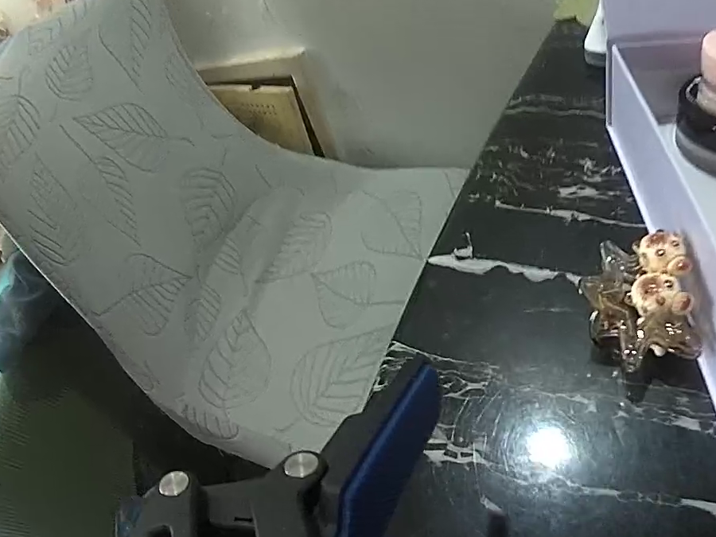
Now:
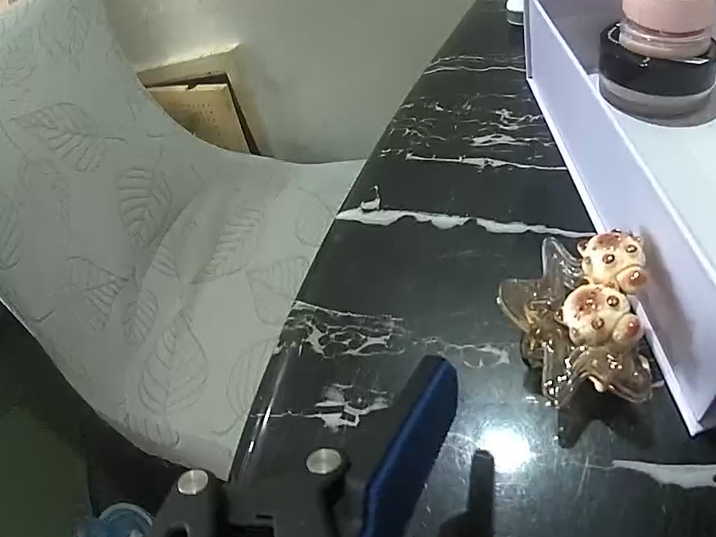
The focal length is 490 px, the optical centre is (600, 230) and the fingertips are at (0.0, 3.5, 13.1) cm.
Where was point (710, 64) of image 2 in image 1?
out of view
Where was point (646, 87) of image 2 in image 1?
out of view
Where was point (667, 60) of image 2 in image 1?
out of view
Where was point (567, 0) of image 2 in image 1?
[648, 56]
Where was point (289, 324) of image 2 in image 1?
[389, 364]
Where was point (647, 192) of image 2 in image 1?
[715, 263]
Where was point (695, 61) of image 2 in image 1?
out of view
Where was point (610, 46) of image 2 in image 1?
[688, 105]
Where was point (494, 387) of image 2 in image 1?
[576, 430]
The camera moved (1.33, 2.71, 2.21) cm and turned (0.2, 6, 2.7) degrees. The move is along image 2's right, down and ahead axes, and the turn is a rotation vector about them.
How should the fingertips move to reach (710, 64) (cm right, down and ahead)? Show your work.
In image 1: out of view, so can't triangulate
Depth by eye ≈ 23.9 cm
Right of the camera ≈ 5.7 cm
Down from the camera ≈ -8.6 cm
Offset = (right, down, depth) - fingertips = (5.7, -8.6, 23.9) - (0.0, 3.5, 13.1) = (5.7, -12.1, 10.8) cm
If I closed now, would that point be between the fingertips? no
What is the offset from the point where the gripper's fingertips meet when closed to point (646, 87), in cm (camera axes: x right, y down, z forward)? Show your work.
In image 1: out of view, so can't triangulate
Depth by eye ≈ 24.0 cm
Right of the camera ≈ 2.3 cm
Down from the camera ≈ -7.3 cm
Offset = (right, down, depth) - fingertips = (2.3, -7.3, 24.0) - (0.0, 3.5, 13.1) = (2.3, -10.8, 10.9) cm
If I closed now, would that point be between the fingertips? no
